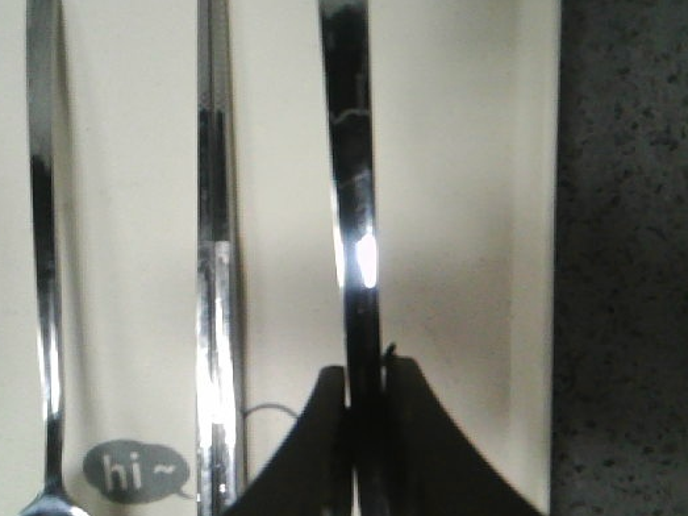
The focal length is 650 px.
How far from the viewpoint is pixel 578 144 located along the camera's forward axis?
0.165m

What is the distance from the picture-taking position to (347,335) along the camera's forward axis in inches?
4.34

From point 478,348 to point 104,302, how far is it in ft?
0.349

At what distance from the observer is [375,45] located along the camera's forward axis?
0.171m

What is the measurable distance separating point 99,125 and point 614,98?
0.460ft

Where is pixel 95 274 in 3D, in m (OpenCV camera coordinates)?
(-0.072, 0.005, 0.189)

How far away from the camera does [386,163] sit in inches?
6.79

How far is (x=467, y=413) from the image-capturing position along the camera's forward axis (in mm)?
172

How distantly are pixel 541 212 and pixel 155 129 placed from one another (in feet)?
0.354

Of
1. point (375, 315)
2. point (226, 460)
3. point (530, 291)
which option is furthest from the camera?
point (226, 460)

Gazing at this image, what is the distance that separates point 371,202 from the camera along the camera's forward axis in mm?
95

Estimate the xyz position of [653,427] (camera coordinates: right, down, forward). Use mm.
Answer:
(79, 43, 166)

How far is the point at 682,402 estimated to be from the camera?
0.165 m

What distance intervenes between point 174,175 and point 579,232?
0.365 ft

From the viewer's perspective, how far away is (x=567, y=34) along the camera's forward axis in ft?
0.537

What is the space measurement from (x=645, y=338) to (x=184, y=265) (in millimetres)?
125

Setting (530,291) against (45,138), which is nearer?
(530,291)

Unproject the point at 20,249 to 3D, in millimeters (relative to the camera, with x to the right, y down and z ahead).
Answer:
(-94, -3, 193)

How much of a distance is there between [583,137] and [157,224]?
11.8 centimetres

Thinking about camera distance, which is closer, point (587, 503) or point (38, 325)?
point (587, 503)

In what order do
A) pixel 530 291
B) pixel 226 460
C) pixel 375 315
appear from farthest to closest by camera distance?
pixel 226 460 > pixel 530 291 > pixel 375 315

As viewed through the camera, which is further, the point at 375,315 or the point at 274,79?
the point at 274,79

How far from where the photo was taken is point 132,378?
19.0 centimetres
